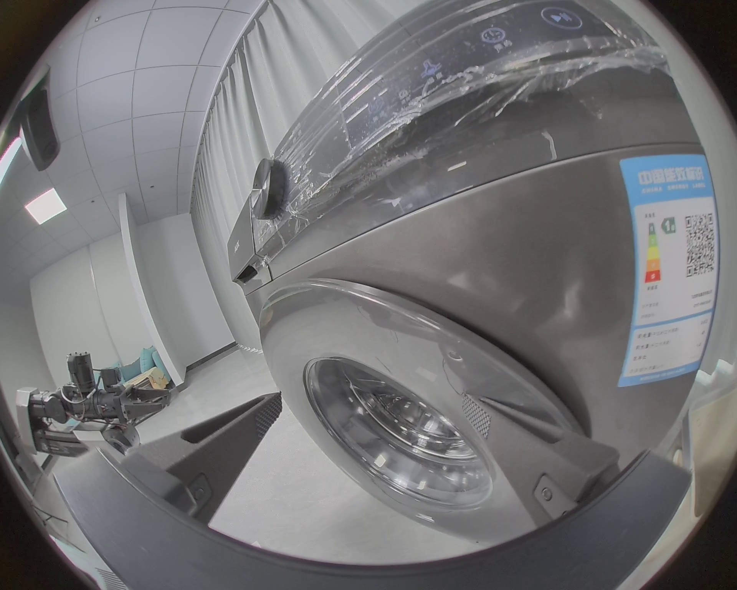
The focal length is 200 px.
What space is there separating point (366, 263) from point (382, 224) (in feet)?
0.088

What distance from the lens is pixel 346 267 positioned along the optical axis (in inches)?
5.16

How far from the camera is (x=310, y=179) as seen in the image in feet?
0.378

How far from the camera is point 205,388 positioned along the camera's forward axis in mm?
1774

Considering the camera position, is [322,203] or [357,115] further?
[322,203]

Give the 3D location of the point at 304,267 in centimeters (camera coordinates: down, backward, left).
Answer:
(-2.2, -15.8, 5.2)

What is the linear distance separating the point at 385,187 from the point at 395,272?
0.046 m

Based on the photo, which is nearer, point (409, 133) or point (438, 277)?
point (409, 133)

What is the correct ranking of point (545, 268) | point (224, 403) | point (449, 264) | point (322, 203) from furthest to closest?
point (224, 403) > point (322, 203) > point (449, 264) > point (545, 268)

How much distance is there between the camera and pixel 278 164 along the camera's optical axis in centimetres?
13.8

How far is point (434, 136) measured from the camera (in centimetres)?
6.8

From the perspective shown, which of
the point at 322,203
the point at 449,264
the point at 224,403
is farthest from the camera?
the point at 224,403

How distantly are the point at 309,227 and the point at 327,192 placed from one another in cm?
3.3

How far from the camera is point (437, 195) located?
0.081 metres

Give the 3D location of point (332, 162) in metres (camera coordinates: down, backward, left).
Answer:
(-0.076, -0.101, 0.021)

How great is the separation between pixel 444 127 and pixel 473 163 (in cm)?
2.0

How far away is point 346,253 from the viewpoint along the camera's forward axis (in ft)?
0.412

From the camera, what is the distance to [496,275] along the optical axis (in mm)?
80

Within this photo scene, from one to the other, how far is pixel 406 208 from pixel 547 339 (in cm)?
9.2

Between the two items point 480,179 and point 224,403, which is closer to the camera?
point 480,179

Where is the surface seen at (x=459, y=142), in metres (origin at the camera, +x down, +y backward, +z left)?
(-0.062, -0.065, -0.037)

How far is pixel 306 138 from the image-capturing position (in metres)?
0.110

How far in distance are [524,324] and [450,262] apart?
4.6 cm
